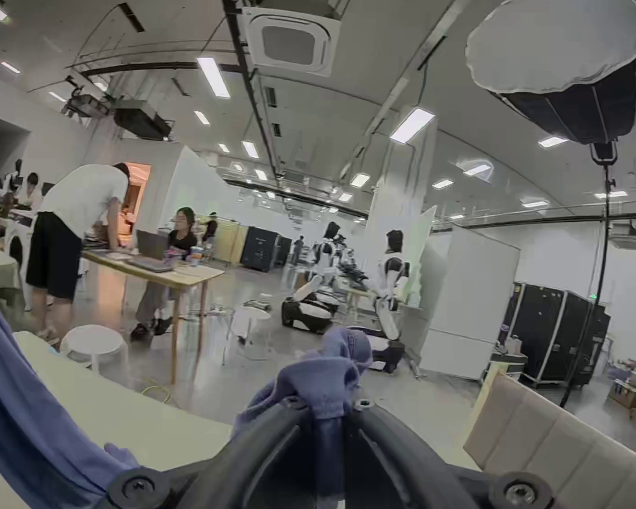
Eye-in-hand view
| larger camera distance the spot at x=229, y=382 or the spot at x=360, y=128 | The spot at x=360, y=128 |
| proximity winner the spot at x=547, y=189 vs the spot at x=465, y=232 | The spot at x=465, y=232 |
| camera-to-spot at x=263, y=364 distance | 2.18 m |
